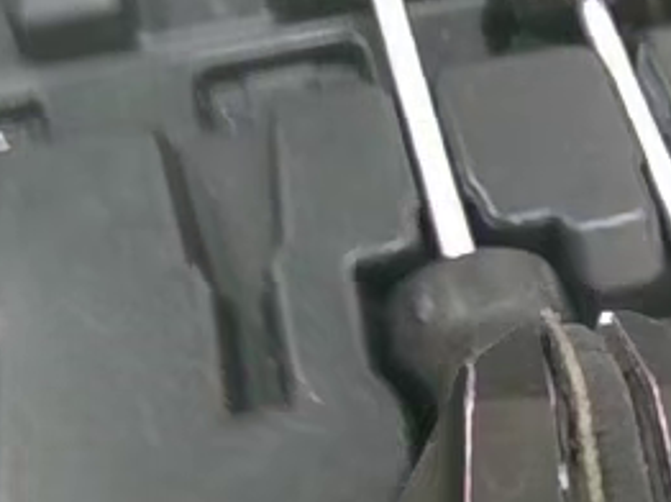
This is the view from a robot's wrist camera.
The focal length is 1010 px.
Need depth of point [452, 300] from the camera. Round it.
About 11 cm from the camera.
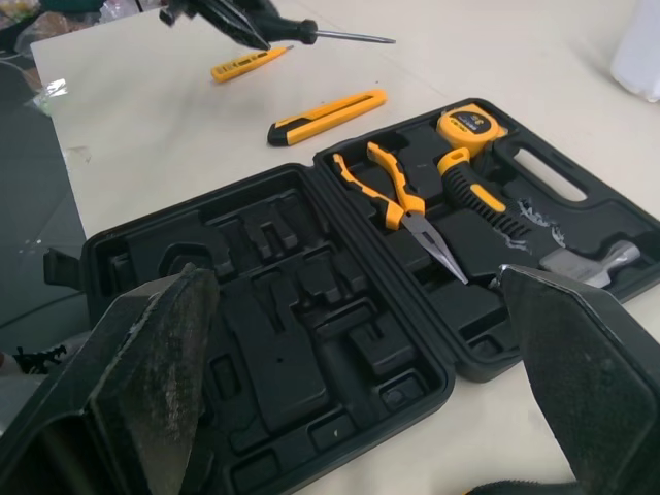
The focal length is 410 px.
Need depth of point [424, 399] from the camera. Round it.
About 22 cm from the camera.
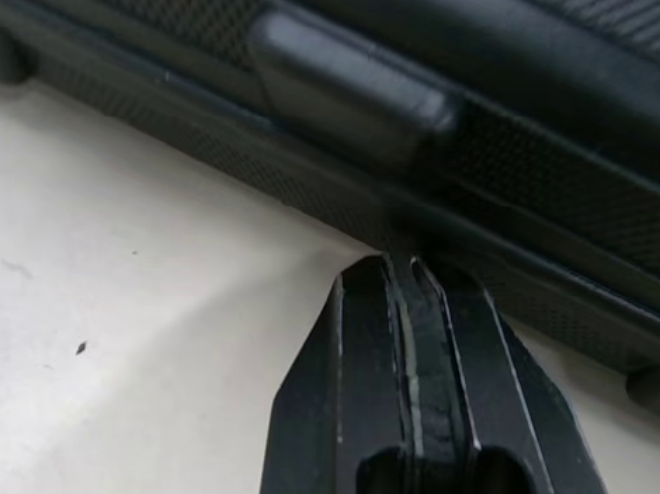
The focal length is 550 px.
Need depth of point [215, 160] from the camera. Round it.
About 10 cm from the camera.
